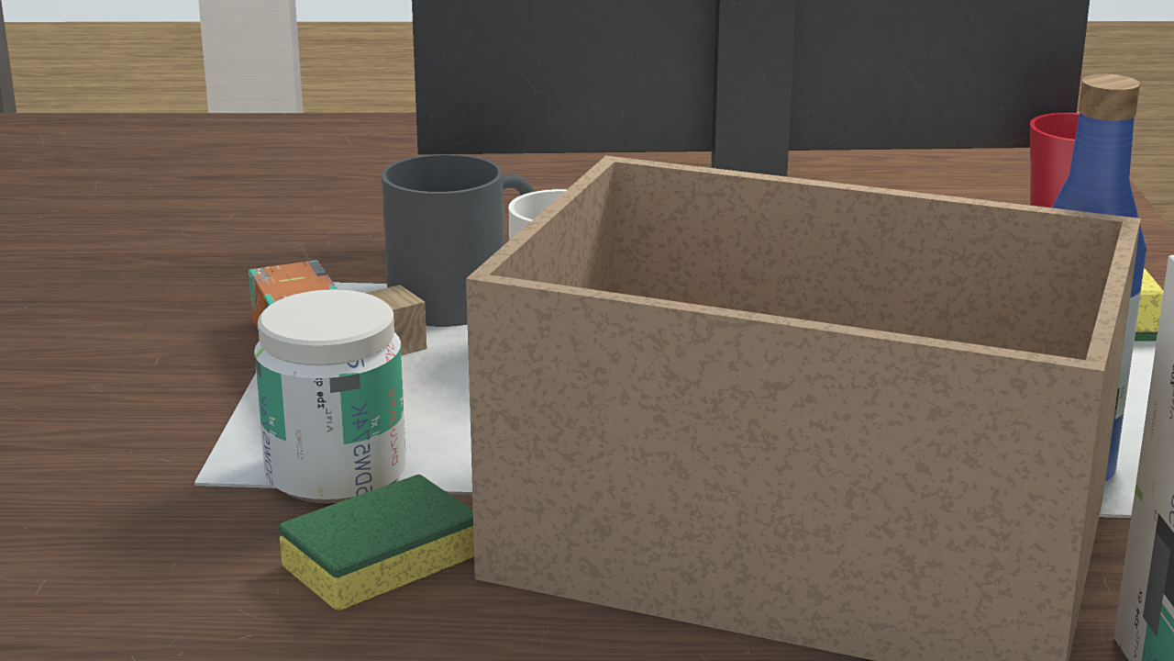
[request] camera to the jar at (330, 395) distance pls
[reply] 97 cm
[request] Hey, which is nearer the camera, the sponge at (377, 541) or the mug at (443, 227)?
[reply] the sponge
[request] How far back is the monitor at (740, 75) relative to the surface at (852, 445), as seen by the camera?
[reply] 48 cm
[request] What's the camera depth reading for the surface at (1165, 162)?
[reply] 431 cm
